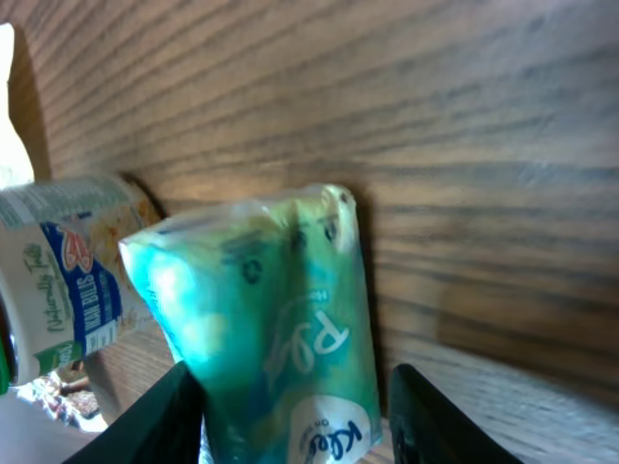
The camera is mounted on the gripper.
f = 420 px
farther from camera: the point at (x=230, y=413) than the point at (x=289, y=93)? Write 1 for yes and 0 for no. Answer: 0
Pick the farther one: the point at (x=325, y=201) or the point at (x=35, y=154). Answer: point at (x=35, y=154)
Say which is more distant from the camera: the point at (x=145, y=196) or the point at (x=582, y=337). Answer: point at (x=145, y=196)
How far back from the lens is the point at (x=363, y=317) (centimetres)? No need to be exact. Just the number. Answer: 11
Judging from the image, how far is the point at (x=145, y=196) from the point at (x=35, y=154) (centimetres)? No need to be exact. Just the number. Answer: 11
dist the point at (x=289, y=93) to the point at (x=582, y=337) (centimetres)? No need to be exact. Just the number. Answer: 9
